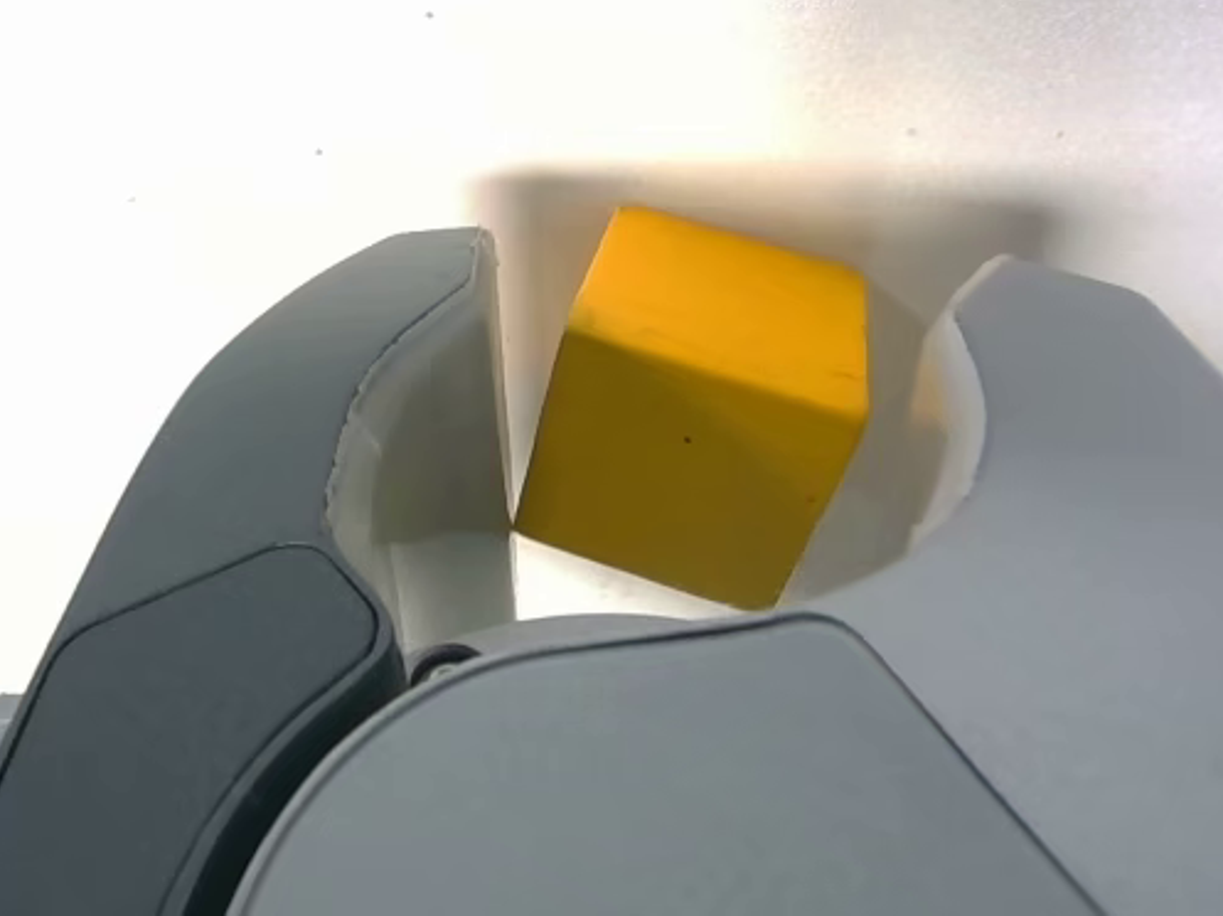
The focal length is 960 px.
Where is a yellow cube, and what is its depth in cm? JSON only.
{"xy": [705, 405], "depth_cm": 12.5}
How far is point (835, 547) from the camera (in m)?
0.18
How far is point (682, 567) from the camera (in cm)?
13.8
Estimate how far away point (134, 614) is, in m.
0.07
